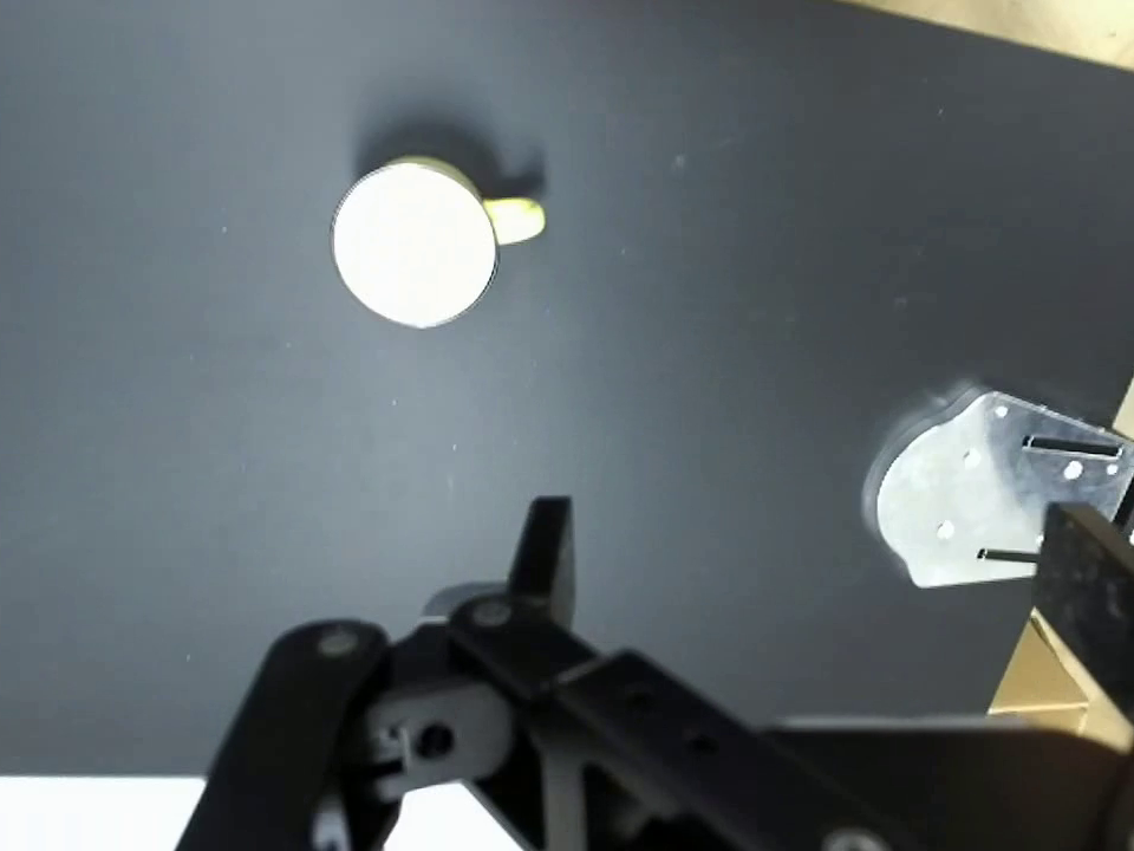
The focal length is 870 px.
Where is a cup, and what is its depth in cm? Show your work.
Pixel: (421, 232)
Endpoints: (366, 175), (486, 287)
Apparent size = sqrt((486 - 366)^2 + (287 - 175)^2) = 164 px
Real size: about 9.0 cm
Depth = focal length * real size / apparent size = 870 * 9.0 / 164 = 47.7 cm
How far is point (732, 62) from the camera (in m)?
0.582
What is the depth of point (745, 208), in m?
0.627
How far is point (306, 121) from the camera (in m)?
0.546
